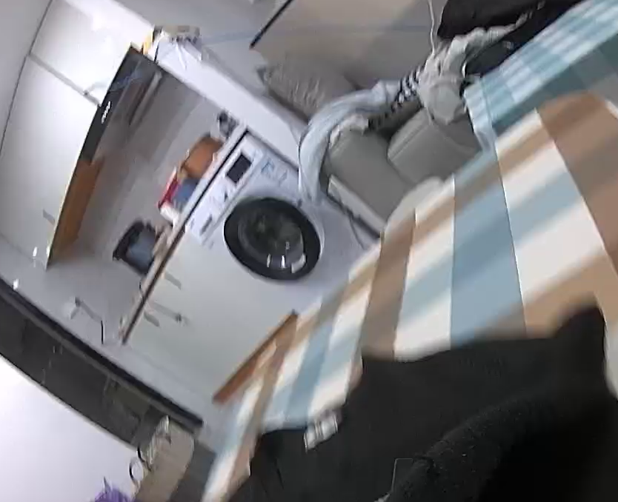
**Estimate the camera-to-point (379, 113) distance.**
Estimated at 2.26m.

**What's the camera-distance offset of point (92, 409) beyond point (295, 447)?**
Roughly 2.88m farther from the camera.

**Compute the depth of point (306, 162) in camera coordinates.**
That's 2.22m.

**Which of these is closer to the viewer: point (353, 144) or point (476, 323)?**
That would be point (476, 323).

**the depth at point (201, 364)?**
I'd say 3.58m.

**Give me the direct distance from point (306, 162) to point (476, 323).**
roughly 1.97m

